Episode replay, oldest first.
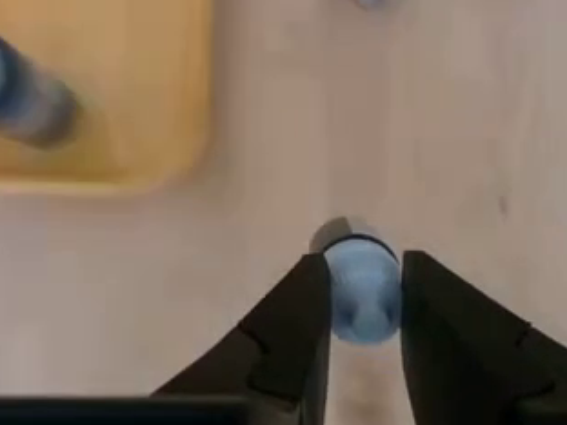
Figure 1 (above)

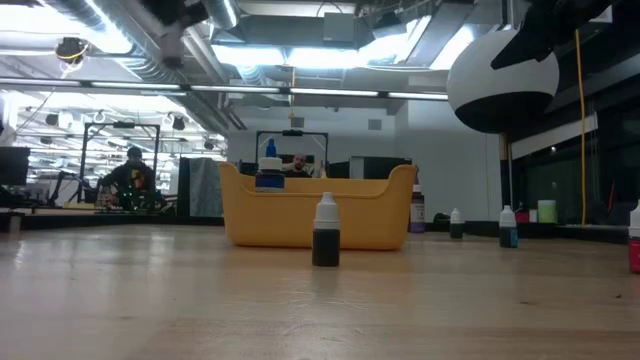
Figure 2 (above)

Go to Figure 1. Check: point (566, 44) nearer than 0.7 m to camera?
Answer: Yep
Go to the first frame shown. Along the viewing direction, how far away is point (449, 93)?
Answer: From where the picture was taken, point (449, 93) is about 0.303 m away.
